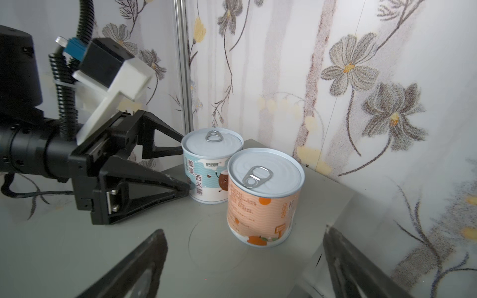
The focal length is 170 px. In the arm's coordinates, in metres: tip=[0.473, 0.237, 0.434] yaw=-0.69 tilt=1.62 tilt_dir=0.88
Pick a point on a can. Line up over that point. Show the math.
Can: pixel (265, 175)
Spot straight below the gripper: below the picture
Gap right in the picture ≈ 0.023 m
Gap up in the picture ≈ 0.068 m
Picture right, in the arm's axes = (cos(yaw), sin(yaw)) = (cos(-0.69), sin(-0.69)) = (0.771, -0.637)
Picture up, in the arm's axes = (-sin(yaw), cos(yaw)) = (0.637, 0.771)
Move = gap right * picture right + gap up * picture up = 0.023 * (0.771, -0.637) + 0.068 * (0.637, 0.771) = (0.061, 0.038) m
New position = tip + move = (0.473, 0.237) + (0.061, 0.038) = (0.534, 0.275) m
Length of the move = sqrt(0.061^2 + 0.038^2) = 0.072 m
Lined up already (within 0.02 m)? 0.072 >= 0.02, so no
